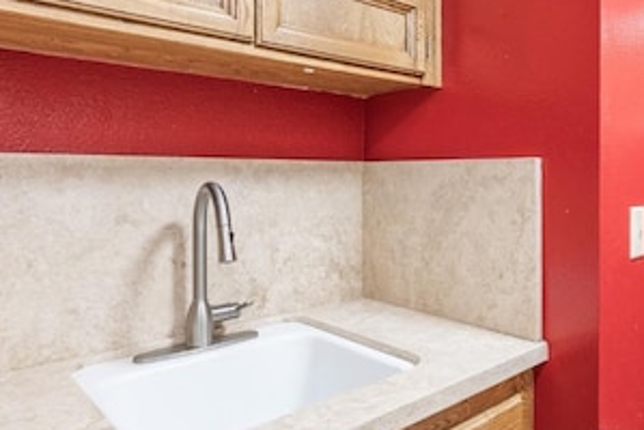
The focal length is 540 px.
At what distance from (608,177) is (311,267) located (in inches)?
31.8

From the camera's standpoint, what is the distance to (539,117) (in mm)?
1069

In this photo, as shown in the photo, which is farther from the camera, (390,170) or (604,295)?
(390,170)

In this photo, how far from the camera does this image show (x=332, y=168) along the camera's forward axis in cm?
152

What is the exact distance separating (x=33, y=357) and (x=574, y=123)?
1128mm

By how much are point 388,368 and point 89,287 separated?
2.03 feet

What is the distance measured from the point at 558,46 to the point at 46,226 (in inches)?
41.9

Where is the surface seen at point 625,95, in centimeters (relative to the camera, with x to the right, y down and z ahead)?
(63, -25, 101)

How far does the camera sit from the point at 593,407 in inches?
39.3

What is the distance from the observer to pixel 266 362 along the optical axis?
1.29 metres

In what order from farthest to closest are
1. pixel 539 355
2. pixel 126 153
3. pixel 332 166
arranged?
pixel 332 166 > pixel 126 153 > pixel 539 355

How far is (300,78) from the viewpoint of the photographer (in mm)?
1323

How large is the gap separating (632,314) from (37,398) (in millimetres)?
1104

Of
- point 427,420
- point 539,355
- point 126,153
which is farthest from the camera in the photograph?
point 126,153

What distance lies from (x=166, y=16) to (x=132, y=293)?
1.94ft

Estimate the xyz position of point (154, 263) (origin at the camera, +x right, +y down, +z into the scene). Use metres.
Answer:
(-0.34, 0.10, 1.30)

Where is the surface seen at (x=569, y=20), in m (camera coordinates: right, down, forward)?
(0.50, -0.40, 0.99)

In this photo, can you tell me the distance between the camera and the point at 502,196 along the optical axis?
1.15 metres

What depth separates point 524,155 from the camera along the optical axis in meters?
1.11

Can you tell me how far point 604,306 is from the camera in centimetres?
99

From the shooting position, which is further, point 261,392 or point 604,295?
point 261,392

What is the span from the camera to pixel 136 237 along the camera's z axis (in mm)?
1274

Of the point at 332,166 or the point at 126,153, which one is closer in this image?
the point at 126,153
